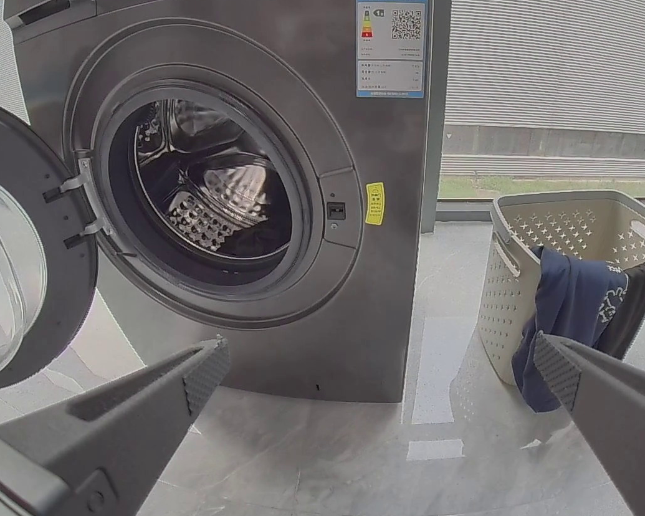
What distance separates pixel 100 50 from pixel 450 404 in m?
0.833

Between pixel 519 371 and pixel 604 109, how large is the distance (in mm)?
1080

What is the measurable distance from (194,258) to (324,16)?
440 mm

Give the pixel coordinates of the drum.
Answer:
(207, 187)

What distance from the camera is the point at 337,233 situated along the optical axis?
402 mm

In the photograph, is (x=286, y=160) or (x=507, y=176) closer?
(x=286, y=160)

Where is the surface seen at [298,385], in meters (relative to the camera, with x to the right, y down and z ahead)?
(-0.052, 0.252, 0.645)

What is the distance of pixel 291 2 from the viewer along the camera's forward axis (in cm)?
23.9

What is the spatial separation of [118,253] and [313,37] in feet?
1.575

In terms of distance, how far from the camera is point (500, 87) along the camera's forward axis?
883mm

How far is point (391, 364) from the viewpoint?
550 millimetres

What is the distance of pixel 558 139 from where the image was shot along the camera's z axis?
95.9cm

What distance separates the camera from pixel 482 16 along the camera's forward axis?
2.454 ft

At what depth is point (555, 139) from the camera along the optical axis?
0.959 metres

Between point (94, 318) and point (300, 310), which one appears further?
point (94, 318)

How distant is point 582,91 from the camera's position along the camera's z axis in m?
0.822

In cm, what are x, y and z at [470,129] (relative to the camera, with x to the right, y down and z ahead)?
(52.0, -44.2, 99.9)

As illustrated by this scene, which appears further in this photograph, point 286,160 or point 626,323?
point 626,323

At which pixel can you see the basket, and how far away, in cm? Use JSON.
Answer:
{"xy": [589, 218], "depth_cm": 60.8}
